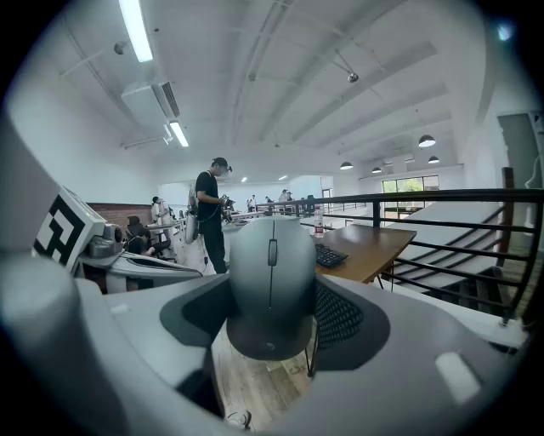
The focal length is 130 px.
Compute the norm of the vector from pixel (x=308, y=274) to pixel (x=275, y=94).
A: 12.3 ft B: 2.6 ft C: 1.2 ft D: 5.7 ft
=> A
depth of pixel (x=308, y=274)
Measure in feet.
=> 0.3 ft
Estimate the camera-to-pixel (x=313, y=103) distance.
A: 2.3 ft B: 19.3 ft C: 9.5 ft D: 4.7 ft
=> C
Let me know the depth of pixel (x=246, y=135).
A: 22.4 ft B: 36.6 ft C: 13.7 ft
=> C
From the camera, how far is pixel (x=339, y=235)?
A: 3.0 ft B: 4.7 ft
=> A
